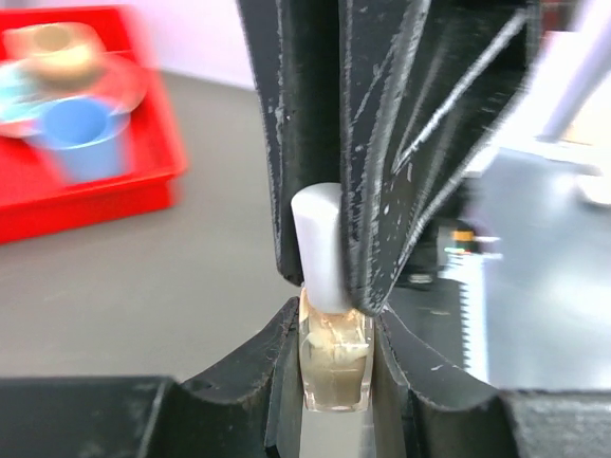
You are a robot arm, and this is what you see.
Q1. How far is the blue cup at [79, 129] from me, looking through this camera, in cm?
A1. Close to 49.2cm.

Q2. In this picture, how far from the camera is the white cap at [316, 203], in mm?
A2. Somewhere near 94mm.

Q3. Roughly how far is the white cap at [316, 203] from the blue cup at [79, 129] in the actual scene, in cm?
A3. They're about 52.0cm apart.

